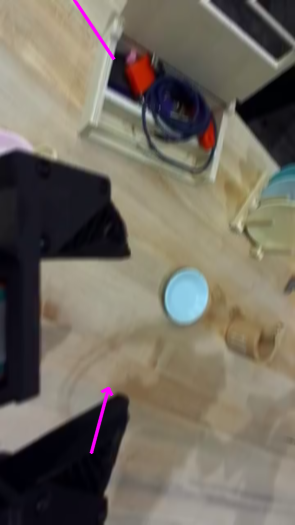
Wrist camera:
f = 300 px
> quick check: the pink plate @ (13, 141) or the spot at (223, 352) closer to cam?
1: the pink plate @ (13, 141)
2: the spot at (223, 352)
1
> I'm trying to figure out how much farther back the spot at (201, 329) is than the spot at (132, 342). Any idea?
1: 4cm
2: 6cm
2
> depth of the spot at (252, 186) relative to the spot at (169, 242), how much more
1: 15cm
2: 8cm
2
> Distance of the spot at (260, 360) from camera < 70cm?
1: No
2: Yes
2
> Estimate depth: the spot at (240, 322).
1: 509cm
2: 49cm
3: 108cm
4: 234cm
2
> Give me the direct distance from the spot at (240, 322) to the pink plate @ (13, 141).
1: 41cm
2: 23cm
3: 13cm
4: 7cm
1
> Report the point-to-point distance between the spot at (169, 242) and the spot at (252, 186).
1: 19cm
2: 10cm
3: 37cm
1
